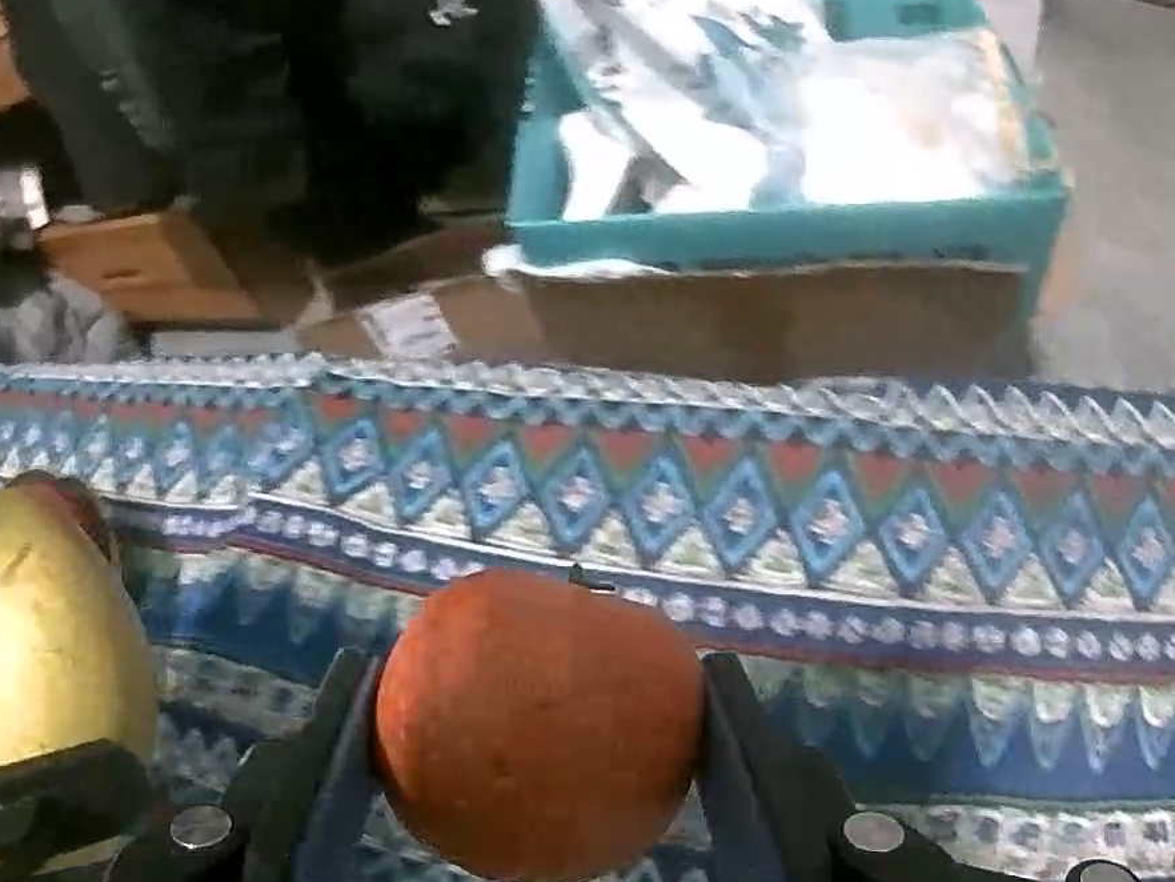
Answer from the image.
Would rotating the camera to the left push the teal bin at (x=1007, y=229) further from the centre of view?
yes
Would cropping away the right half of this picture keep the part of the teal bin at (x=1007, y=229) in view?
no
